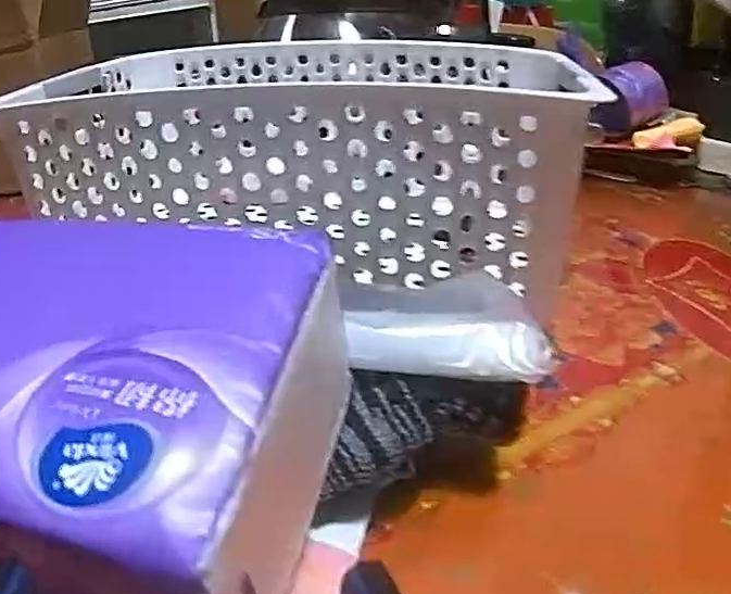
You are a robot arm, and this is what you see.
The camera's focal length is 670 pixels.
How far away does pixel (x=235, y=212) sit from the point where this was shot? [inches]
approximately 11.5in

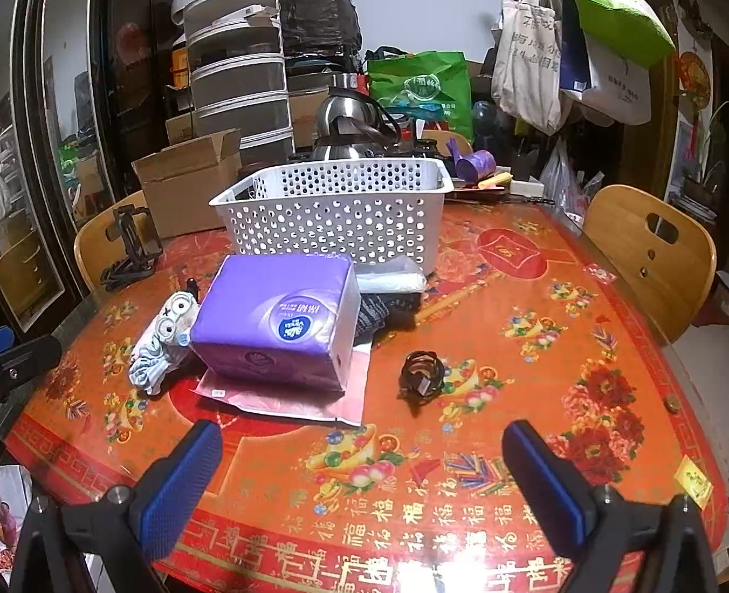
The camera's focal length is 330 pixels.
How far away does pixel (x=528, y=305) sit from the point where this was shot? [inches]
approximately 14.6in

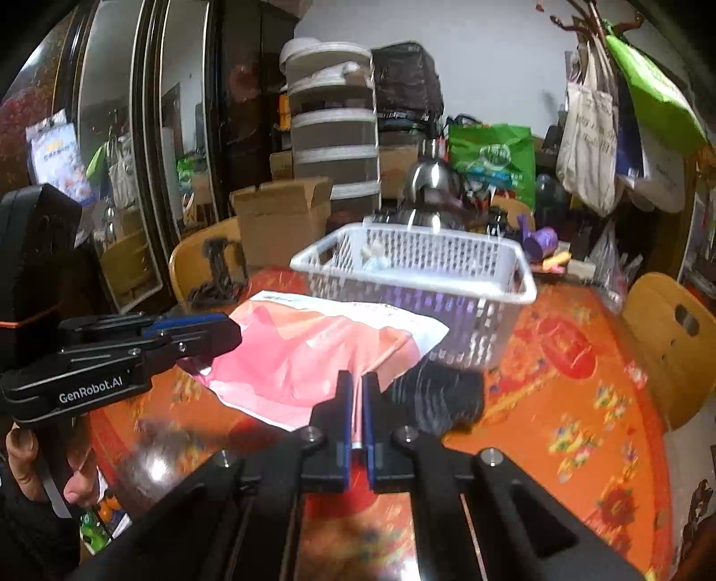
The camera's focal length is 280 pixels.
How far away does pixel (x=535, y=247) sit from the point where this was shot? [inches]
approximately 21.6in

